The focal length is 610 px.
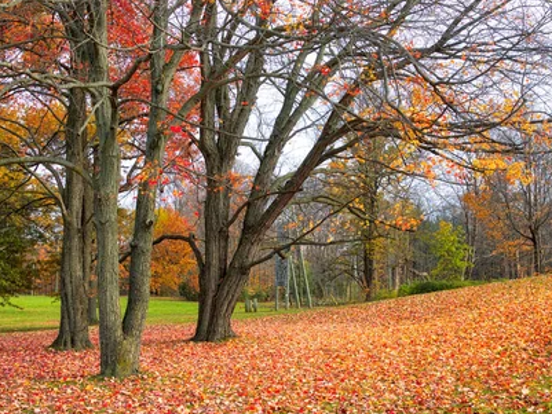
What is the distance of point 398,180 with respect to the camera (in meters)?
11.0

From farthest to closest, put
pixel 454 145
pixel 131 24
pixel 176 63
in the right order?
pixel 131 24, pixel 176 63, pixel 454 145

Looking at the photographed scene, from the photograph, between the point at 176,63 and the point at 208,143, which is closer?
the point at 176,63

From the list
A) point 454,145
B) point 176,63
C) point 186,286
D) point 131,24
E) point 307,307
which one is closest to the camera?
point 454,145

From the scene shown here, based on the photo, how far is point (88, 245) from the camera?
54.5ft

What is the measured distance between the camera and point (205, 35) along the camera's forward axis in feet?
33.9

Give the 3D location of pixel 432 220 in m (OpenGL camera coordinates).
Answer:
(12.47, -1.09, -48.25)

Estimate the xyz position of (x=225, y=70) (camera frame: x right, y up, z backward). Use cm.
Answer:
(-82, 220, -985)

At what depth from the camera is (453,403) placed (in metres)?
7.62

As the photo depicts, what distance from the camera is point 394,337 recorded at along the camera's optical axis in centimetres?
1388

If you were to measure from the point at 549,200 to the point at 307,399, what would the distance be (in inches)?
1117

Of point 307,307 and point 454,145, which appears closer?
point 454,145

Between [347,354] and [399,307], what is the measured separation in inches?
396

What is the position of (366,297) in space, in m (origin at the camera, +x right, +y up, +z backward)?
(4.37, -4.36, -29.40)

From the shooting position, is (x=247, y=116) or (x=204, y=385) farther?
(x=247, y=116)

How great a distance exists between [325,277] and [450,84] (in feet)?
105

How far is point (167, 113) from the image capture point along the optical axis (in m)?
9.17

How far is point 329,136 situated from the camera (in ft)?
40.2

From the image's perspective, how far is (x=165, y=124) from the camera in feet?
30.0

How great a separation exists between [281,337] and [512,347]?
19.8ft

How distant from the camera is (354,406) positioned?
25.0ft

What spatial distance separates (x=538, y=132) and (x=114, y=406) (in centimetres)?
622

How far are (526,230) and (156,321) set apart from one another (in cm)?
2185
